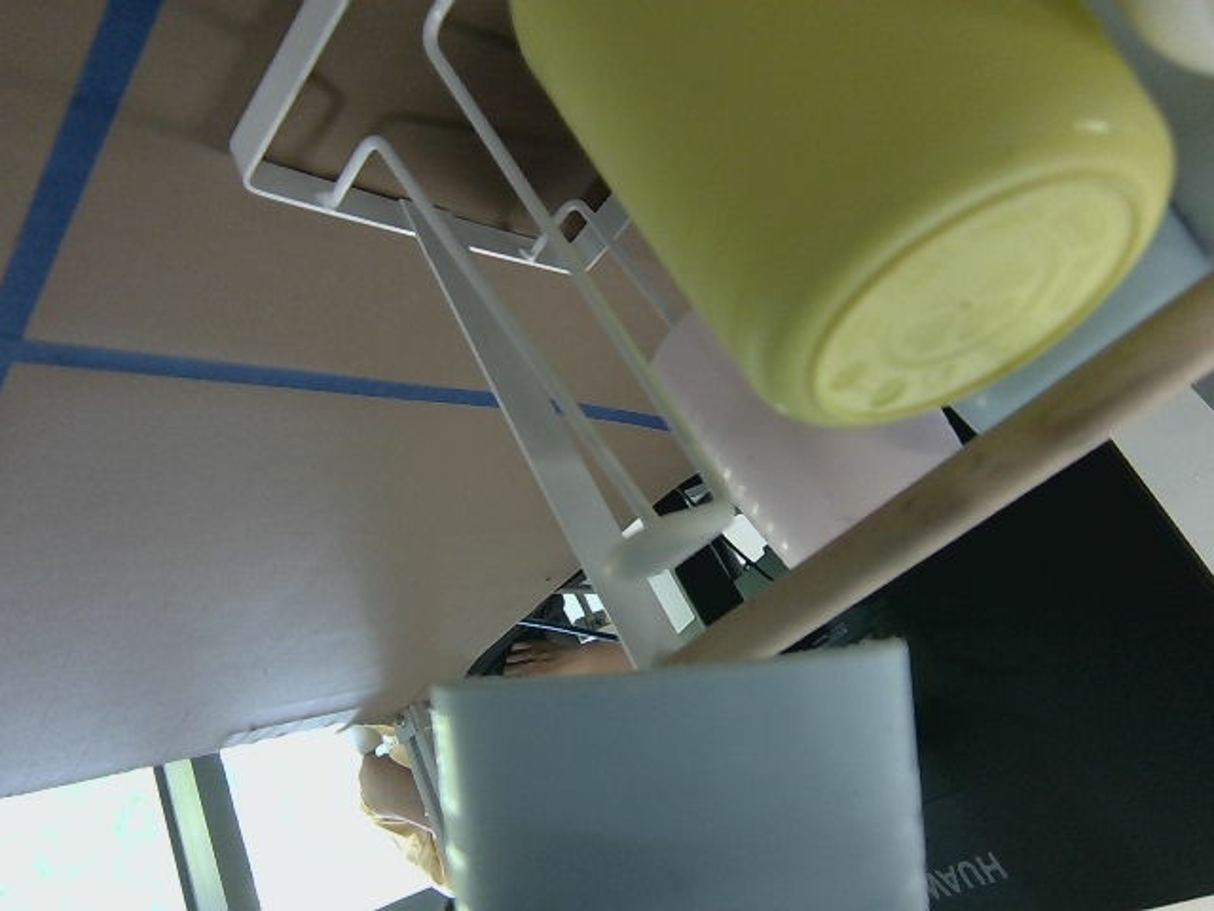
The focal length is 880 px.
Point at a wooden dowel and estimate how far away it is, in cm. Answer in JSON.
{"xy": [1165, 355], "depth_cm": 14.2}
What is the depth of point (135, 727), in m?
0.53
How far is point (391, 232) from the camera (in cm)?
28.3
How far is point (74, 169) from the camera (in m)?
0.22
